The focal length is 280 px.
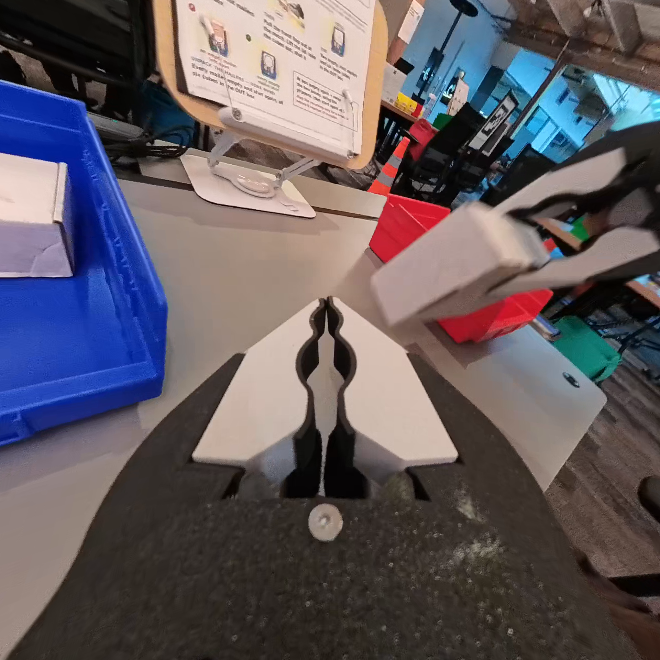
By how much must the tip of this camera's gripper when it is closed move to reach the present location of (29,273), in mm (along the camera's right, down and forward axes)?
(-252, -33, 79)

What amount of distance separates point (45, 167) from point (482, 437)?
0.39m

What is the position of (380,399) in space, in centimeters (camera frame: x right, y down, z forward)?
(1.4, 2.0, 7.9)

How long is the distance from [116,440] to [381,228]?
495mm

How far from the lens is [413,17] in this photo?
4322 mm

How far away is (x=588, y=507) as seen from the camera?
124.4 cm

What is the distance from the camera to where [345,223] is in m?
0.61

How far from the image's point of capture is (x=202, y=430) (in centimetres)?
7.0

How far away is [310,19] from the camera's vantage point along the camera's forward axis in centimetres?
37.7

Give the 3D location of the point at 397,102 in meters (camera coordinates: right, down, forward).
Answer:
(0.647, -2.175, 2.653)

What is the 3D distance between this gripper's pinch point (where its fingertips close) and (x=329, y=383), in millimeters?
156

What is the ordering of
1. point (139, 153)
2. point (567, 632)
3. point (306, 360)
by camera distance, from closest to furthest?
1. point (567, 632)
2. point (306, 360)
3. point (139, 153)

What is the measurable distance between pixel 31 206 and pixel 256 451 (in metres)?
0.29

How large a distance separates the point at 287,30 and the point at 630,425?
2880 millimetres

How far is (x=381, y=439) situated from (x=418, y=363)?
3.4cm

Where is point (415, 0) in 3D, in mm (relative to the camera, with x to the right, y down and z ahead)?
(1295, -4976, 4182)

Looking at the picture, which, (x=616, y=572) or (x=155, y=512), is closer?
(x=155, y=512)

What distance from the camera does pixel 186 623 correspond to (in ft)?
0.13

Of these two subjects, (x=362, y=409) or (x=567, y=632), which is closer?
(x=567, y=632)

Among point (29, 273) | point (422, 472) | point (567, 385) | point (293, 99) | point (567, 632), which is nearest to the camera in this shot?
point (567, 632)

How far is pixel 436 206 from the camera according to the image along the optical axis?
0.59 meters

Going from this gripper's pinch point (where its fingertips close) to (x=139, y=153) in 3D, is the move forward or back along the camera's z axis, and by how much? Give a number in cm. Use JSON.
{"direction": "forward", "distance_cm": 27.4}

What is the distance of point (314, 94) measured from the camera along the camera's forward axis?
0.41 meters

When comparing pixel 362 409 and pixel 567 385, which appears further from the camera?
pixel 567 385

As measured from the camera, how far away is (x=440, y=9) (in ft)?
15.57

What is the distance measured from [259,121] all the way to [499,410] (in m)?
0.50

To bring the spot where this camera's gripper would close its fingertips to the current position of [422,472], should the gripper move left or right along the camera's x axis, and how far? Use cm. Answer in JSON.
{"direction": "right", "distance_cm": 2.1}
